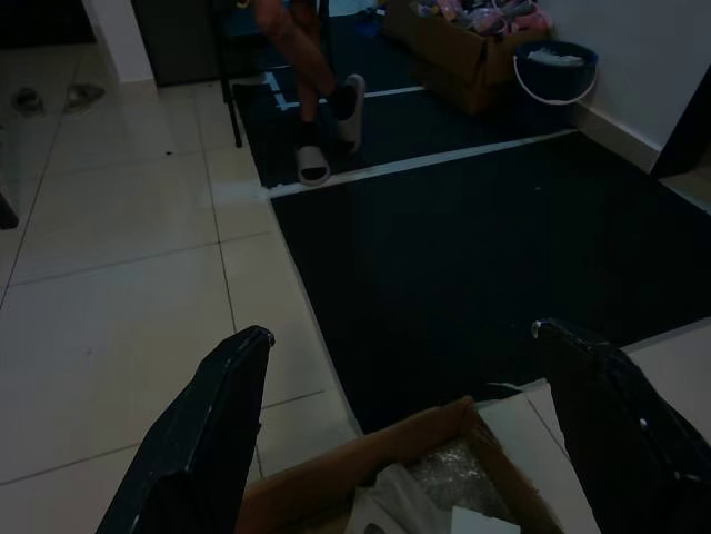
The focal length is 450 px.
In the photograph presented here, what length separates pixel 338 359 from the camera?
1007mm

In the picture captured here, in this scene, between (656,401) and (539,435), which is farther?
(539,435)

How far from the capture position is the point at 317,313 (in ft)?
3.599

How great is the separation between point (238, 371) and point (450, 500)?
78.8cm

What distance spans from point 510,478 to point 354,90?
3.985ft

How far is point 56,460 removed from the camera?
33.71 inches

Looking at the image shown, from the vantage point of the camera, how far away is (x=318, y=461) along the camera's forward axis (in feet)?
2.292

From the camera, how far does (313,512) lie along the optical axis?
776 mm

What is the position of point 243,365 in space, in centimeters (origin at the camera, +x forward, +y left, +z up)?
(9.1, 2.3, -2.0)

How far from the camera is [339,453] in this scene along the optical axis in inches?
27.93

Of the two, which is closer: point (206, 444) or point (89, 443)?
point (206, 444)

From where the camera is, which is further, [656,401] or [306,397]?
[306,397]

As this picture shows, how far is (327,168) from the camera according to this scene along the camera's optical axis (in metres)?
1.481

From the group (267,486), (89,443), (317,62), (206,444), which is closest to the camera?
(206,444)

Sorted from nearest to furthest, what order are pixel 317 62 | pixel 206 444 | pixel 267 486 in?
pixel 206 444 < pixel 267 486 < pixel 317 62

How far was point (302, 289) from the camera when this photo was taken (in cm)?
115.3

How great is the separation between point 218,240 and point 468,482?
2.917 feet

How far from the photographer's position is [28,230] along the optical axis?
1313mm

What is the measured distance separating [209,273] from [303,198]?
15.32 inches

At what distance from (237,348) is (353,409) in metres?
0.868

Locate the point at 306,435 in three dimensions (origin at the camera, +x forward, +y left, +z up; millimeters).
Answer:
(889, 108, -326)

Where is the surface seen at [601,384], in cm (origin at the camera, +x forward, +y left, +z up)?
(8.4, -4.4, -2.1)

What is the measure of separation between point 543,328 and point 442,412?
68.9cm
